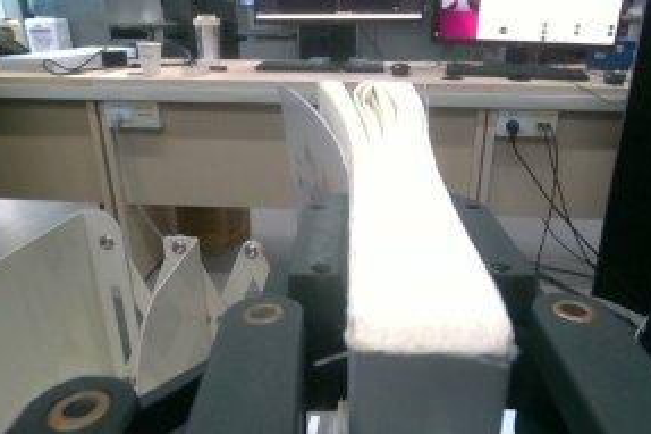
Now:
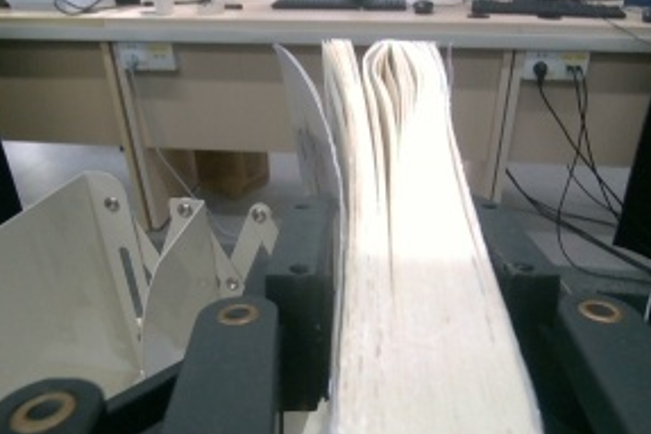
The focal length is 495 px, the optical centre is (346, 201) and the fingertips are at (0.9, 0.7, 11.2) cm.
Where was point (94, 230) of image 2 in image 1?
[87, 269]
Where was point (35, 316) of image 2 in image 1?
[24, 356]
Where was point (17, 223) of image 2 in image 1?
[7, 262]
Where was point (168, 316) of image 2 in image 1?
[158, 358]
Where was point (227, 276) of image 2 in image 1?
[218, 313]
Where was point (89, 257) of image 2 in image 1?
[80, 298]
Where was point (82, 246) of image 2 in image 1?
[74, 286]
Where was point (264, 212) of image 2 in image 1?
[256, 248]
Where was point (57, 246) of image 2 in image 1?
[48, 285]
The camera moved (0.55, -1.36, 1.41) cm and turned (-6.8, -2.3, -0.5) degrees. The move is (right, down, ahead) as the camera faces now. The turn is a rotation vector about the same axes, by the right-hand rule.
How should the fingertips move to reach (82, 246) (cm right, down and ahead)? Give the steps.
Same point in image 1: (74, 286)
Lens distortion: small
With the camera's turn undone = (74, 286) rotated by (6.8, 2.3, 0.5) degrees = (102, 223)
Disparity in y = 223 - 246 = -23 px
Pixels from centre = 223 - 201 = 22 px
Depth = (focal length × move down - pixels from centre × move ahead) / disparity = (495 × (-1.36) - 22 × 1.41) / (-23) = (-673.2 - 31.02) / (-23) = -704.22 / (-23) = 30.6 cm
Right of the camera = (x - centre x) × depth / focal length = (82 - 346) × 30.6 / 495 = -16.3 cm
Down from the camera = (y - centre y) × depth / focal length = (246 - 201) × 30.6 / 495 = 2.8 cm
Offset = (right, down, depth) - fingertips = (-16.3, 2.8, 30.6) - (0.9, 0.7, 11.2) = (-17.2, 2.1, 19.4) cm
Between the fingers? no
